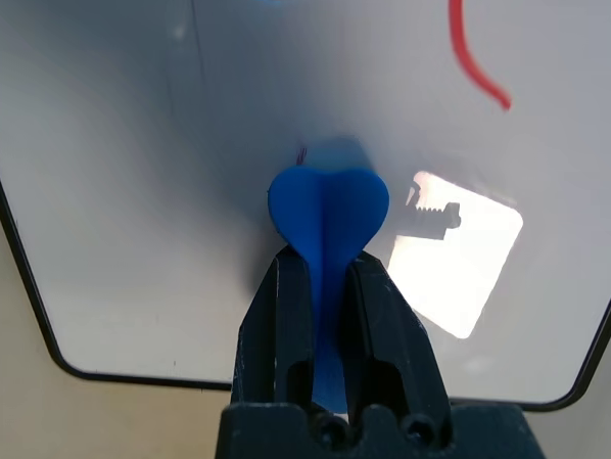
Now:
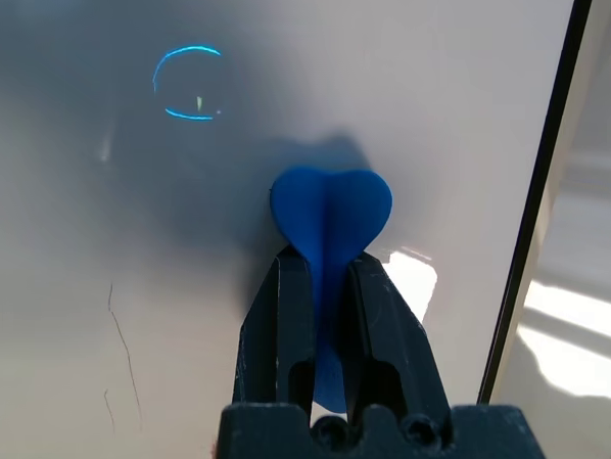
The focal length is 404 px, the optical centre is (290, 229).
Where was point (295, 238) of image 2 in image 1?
on the gripper
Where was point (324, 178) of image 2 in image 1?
on the gripper
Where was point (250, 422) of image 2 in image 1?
on the gripper
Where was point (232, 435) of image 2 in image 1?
on the gripper
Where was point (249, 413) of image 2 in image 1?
on the gripper
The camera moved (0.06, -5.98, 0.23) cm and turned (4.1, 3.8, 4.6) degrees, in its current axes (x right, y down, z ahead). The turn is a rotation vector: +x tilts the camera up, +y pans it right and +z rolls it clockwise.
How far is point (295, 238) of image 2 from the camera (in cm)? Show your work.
In image 1: it moves with the camera, so can't triangulate
Depth by eye ≈ 10.6 cm
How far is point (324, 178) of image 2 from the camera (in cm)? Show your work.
In image 1: it moves with the camera, so can't triangulate
Depth by eye ≈ 11.2 cm
